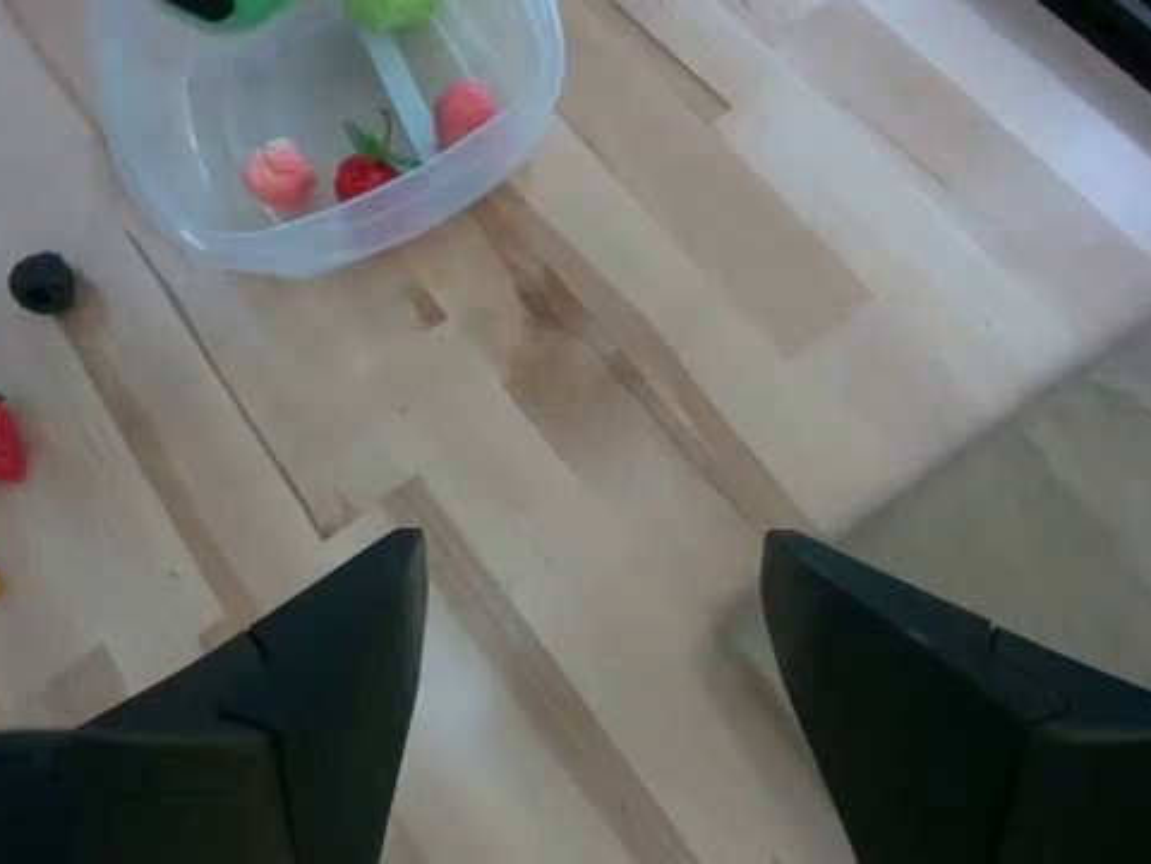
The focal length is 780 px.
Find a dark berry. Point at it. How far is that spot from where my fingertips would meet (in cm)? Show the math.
Where the fingertips would meet: pixel (616, 567), depth ≈ 10.9 cm
Dark berry: pixel (41, 279), depth ≈ 31.2 cm
Forward = object depth − fingertip depth = 31.2 − 10.9 = 20.3 cm
Right of the fingertips ≈ -21.2 cm
Down from the fingertips ≈ -8.1 cm
Straight-line distance = √(forward² + right² + down²) = √(20.3² + (-21.2)² + (-8.1)²) = 30.4 cm
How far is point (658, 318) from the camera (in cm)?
30.1
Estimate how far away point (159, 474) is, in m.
0.303
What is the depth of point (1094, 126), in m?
0.305
